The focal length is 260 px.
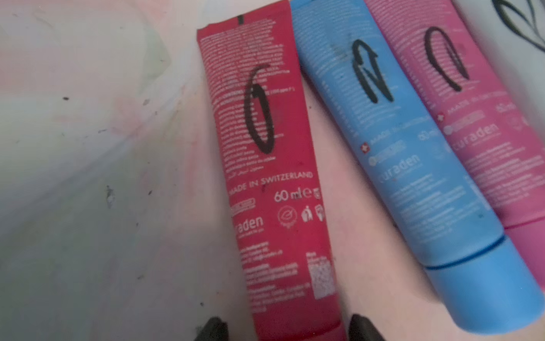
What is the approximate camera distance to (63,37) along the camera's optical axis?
13.0 centimetres

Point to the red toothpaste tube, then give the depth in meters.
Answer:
(274, 186), 0.089 meters

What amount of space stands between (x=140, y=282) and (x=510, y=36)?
0.181 meters

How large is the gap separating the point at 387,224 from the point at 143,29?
0.463 ft

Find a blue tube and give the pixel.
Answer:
(398, 149)

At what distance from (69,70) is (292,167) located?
0.374 feet

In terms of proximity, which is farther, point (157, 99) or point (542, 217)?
point (157, 99)

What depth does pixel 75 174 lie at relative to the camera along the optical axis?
0.114m

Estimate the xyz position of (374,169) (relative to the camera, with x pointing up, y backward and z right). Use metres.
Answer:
(0.000, -0.098, 0.040)

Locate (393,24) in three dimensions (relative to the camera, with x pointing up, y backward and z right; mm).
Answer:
(63, -117, 56)

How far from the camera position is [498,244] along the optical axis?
0.080 m

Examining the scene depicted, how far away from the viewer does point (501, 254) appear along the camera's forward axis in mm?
78

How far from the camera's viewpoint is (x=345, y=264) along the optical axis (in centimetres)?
10.2

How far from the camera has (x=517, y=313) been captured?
2.90 inches

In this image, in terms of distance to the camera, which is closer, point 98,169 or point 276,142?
point 276,142

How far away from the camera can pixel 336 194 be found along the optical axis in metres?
0.109

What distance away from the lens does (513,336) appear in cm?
9.5

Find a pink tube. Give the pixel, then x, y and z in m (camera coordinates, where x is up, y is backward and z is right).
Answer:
(487, 125), at (0.016, -0.093, 0.082)

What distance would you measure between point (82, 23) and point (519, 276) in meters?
0.202

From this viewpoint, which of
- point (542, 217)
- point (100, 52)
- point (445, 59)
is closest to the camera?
point (542, 217)
